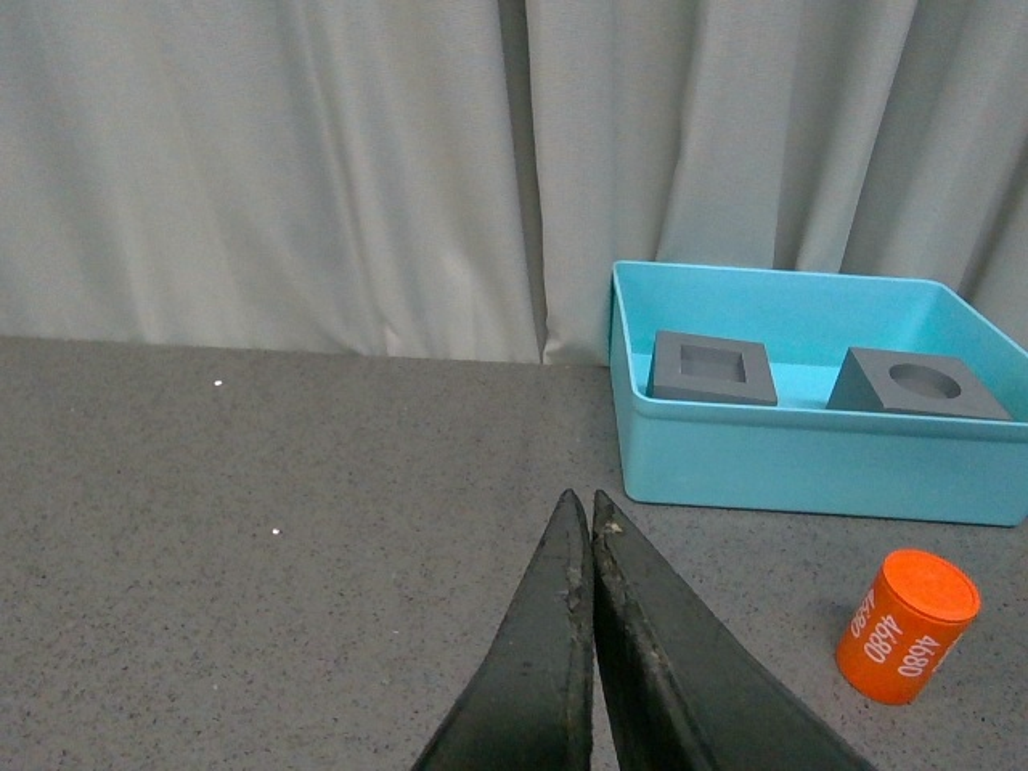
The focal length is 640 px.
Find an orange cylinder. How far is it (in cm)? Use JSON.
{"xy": [908, 624], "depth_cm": 32.8}
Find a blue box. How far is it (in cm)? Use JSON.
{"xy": [803, 466], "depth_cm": 45.6}
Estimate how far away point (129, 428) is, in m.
0.553
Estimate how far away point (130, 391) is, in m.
0.600
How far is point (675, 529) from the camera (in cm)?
47.2
